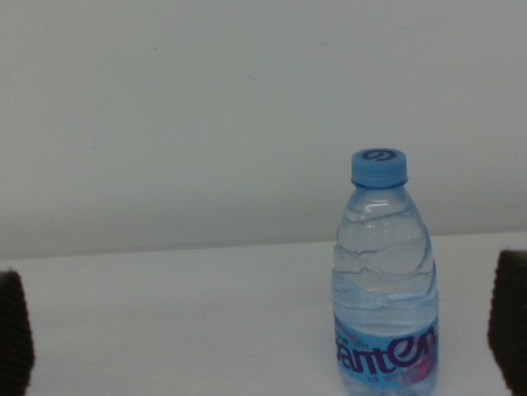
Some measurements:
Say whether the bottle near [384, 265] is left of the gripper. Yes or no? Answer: No
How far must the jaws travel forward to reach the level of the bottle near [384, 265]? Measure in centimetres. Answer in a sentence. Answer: The fingertips would draw level with the bottle near [384, 265] after a forward move of 20.1 cm.
